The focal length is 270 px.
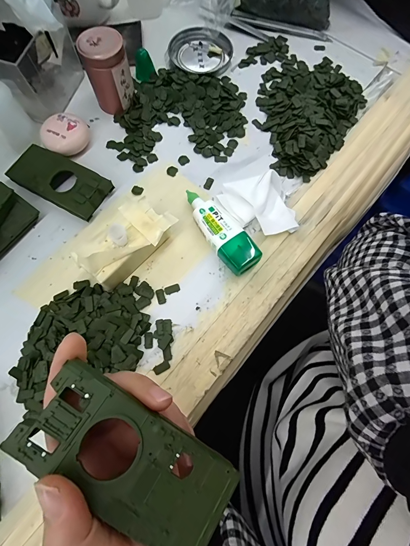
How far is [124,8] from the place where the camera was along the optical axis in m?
0.363

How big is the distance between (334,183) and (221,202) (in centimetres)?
12.2

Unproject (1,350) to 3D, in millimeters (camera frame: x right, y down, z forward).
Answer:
(-179, 68, 241)

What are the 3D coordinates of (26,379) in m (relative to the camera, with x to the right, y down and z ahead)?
(-0.150, 0.089, 0.230)

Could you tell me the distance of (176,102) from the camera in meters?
0.323

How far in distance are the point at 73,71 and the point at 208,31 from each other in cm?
17.8

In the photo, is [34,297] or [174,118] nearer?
[34,297]

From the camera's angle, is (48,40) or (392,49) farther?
(392,49)

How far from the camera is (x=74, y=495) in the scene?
0.115 m

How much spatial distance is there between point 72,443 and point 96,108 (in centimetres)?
34.4

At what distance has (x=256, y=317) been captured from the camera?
0.832ft

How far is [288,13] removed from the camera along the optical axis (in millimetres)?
354

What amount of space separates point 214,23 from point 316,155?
255 millimetres

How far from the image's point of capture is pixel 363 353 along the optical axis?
138 millimetres

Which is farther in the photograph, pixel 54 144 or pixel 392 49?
pixel 392 49

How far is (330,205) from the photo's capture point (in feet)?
0.928

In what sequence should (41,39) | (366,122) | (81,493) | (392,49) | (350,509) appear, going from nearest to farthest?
(81,493) < (350,509) < (41,39) < (366,122) < (392,49)

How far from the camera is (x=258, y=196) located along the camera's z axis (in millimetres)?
274

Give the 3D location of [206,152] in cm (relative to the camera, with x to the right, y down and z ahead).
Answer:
(0.2, -13.4, 30.6)

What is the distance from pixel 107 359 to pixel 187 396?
0.075 metres

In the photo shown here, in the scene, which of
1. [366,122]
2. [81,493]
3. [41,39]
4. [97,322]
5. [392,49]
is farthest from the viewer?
[392,49]

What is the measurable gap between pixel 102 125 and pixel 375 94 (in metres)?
0.332

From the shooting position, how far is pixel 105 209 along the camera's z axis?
11.23 inches
